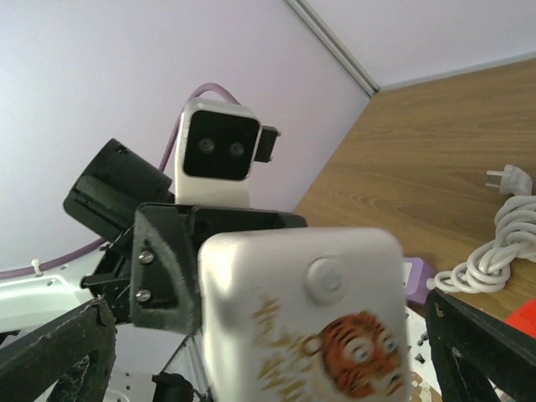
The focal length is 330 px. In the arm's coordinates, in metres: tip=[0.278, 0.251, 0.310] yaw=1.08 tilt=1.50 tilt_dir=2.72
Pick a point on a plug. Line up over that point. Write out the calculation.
Plug: at (512, 180)
Where the gripper would land: (270, 314)
Gap right in the image ≈ 0.125 m
Gap up in the image ≈ 0.256 m
Image right, in the arm's axes = (cos(yaw), sin(yaw)) = (cos(1.08), sin(1.08)) = (0.471, 0.882)
Image up, in the arm's axes = (-sin(yaw), cos(yaw)) = (-0.882, 0.471)
Move = gap right × image right + gap up × image up = 0.125 × (0.471, 0.882) + 0.256 × (-0.882, 0.471) = (-0.167, 0.231) m
New position = tip + move = (0.278, 0.251) + (-0.167, 0.231) = (0.111, 0.482) m
Distance to move = √((-0.167)² + 0.231²) = 0.285 m
Lined up already (within 0.02 m)? 0.285 ≥ 0.02, so no
